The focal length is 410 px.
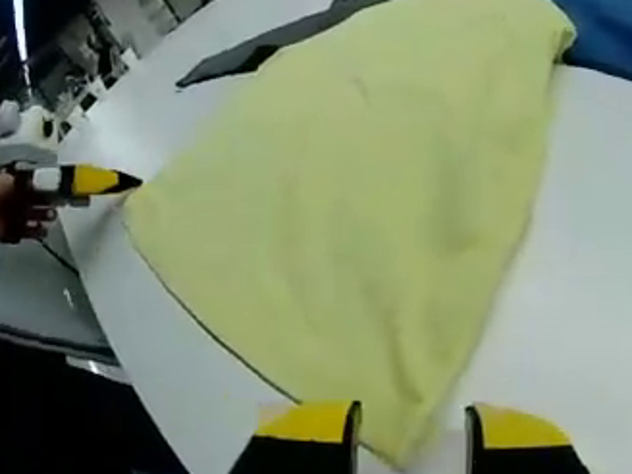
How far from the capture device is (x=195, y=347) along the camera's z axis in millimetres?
204

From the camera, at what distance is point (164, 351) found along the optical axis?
21.6 cm

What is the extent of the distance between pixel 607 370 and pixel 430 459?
6.3 centimetres

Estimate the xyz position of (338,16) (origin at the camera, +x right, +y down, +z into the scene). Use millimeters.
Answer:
(16, -261, 433)

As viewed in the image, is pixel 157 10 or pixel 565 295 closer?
pixel 565 295

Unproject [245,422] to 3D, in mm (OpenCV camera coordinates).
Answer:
(-33, 78, 159)

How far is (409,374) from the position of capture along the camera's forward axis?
5.25 inches

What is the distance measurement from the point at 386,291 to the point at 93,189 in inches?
12.24

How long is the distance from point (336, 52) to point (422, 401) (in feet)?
1.06

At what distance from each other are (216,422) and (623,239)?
0.602 feet

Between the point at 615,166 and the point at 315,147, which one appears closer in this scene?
the point at 615,166

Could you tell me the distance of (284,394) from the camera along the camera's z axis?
6.24 inches

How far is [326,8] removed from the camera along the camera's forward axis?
510 millimetres

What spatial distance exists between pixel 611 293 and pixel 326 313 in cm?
11.3

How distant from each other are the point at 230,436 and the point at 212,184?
0.646ft

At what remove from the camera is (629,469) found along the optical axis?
7.5 cm

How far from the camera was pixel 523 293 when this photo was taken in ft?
0.42

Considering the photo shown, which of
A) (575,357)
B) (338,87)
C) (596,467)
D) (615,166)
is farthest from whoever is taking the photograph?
(338,87)

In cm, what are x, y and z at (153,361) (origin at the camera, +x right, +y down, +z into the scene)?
(-9.7, 7.1, 21.6)

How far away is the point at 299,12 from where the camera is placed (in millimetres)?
566

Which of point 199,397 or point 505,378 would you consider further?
point 199,397

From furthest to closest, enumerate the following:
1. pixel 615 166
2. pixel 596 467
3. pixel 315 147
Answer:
pixel 315 147, pixel 615 166, pixel 596 467

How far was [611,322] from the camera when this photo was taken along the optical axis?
104 millimetres
